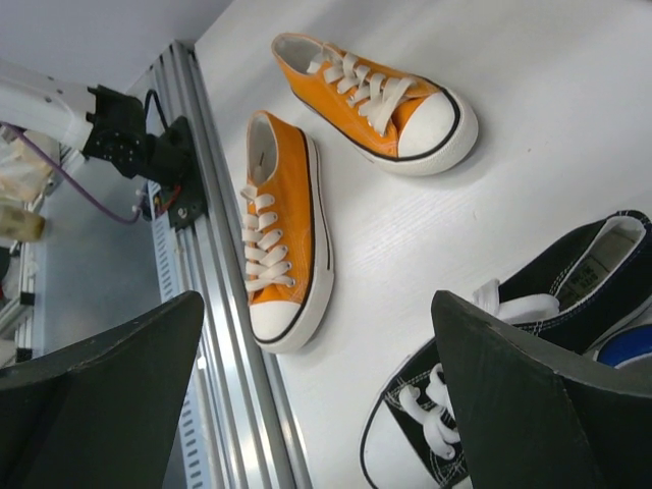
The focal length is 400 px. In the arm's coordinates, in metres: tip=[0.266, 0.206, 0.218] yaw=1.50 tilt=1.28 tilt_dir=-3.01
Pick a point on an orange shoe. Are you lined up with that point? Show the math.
Orange shoe: at (405, 122)
Where the gripper would land if lowered vertically: (462, 348)
Offset right in the picture ≈ -0.015 m
Offset up in the picture ≈ 0.185 m
Picture right, in the arm's axes = (cos(yaw), sin(yaw)) = (cos(1.50), sin(1.50)) = (0.071, 0.997)
Picture up, in the arm's axes = (-sin(yaw), cos(yaw)) = (-0.997, 0.071)
Move = offset right × picture right + offset up × picture up = -0.015 × (0.071, 0.997) + 0.185 × (-0.997, 0.071) = (-0.186, -0.002) m
Goal = tip + move = (0.266, 0.206) + (-0.186, -0.002) = (0.080, 0.204) m
Distance to move = √((-0.186)² + (-0.002)²) = 0.186 m
Lined up (within 0.02 m)? 0.186 ≥ 0.02, so no
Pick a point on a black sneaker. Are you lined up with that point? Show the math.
Black sneaker: at (603, 255)
Where the gripper would land if lowered vertically: (462, 348)
Offset right in the picture ≈ 0.103 m
Offset up in the picture ≈ 0.049 m
Picture right, in the arm's axes = (cos(yaw), sin(yaw)) = (cos(1.50), sin(1.50)) = (0.071, 0.997)
Picture up, in the arm's axes = (-sin(yaw), cos(yaw)) = (-0.997, 0.071)
Move = offset right × picture right + offset up × picture up = 0.103 × (0.071, 0.997) + 0.049 × (-0.997, 0.071) = (-0.042, 0.106) m
Goal = tip + move = (0.266, 0.206) + (-0.042, 0.106) = (0.224, 0.312) m
Distance to move = √((-0.042)² + 0.106²) = 0.114 m
Lined up (within 0.02 m)? 0.114 ≥ 0.02, so no
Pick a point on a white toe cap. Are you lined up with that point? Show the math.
White toe cap: at (431, 122)
Where the gripper would land if lowered vertically: (462, 348)
Offset right in the picture ≈ 0.007 m (measured in the arm's xy plane; from this camera angle, the point appears left of the landing spot)
Offset up in the picture ≈ 0.177 m
Picture right, in the arm's axes = (cos(yaw), sin(yaw)) = (cos(1.50), sin(1.50)) = (0.071, 0.997)
Picture up, in the arm's axes = (-sin(yaw), cos(yaw)) = (-0.997, 0.071)
Move = offset right × picture right + offset up × picture up = 0.007 × (0.071, 0.997) + 0.177 × (-0.997, 0.071) = (-0.176, 0.020) m
Goal = tip + move = (0.266, 0.206) + (-0.176, 0.020) = (0.090, 0.226) m
Distance to move = √((-0.176)² + 0.020²) = 0.177 m
Lined up (within 0.02 m)? 0.177 ≥ 0.02, so no
